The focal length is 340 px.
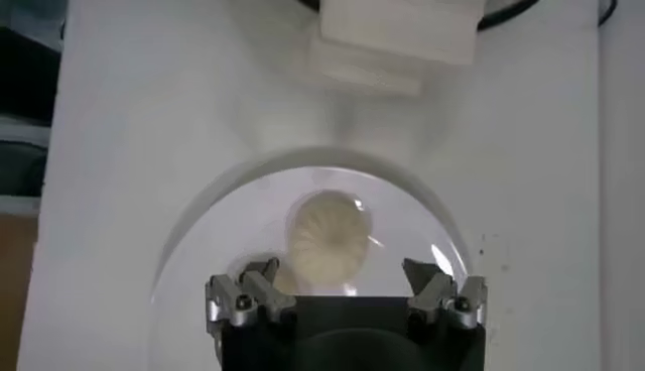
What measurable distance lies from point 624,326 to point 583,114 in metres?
0.247

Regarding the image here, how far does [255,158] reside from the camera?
1.107 feet

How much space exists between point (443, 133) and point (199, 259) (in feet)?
0.946

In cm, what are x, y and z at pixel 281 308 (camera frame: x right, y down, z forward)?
(-1.9, 5.1, 14.4)

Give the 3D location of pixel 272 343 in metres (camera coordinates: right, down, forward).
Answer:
(-0.021, 0.061, 0.132)

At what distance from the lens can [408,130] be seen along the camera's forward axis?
1.204 ft

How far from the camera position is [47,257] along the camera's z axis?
0.997 ft

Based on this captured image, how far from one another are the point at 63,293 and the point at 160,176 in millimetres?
135

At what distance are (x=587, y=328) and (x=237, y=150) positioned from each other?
44.8 centimetres

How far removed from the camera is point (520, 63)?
39.4 cm

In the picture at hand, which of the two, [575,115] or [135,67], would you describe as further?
[575,115]

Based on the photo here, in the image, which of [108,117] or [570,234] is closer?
[108,117]

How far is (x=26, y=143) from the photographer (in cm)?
77.1

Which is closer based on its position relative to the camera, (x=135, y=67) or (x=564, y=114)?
(x=135, y=67)

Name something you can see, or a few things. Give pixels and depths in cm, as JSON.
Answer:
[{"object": "pleated baozi", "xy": [332, 237], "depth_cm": 33.4}, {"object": "plate", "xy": [227, 218], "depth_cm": 31.6}]

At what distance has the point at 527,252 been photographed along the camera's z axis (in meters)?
0.381

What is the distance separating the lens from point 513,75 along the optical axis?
1.286 ft

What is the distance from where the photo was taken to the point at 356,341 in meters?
0.133
